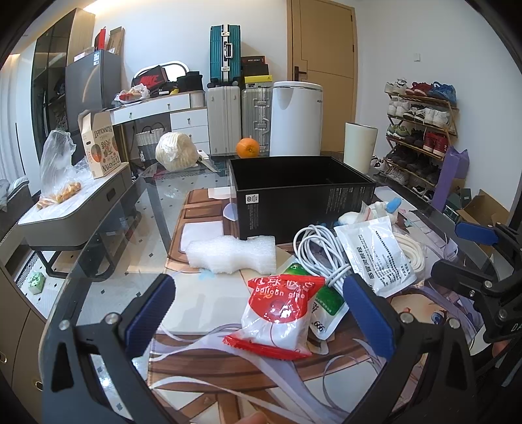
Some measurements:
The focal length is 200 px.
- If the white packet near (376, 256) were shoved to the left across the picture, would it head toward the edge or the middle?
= the middle
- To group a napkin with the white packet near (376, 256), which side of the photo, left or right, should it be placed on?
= right
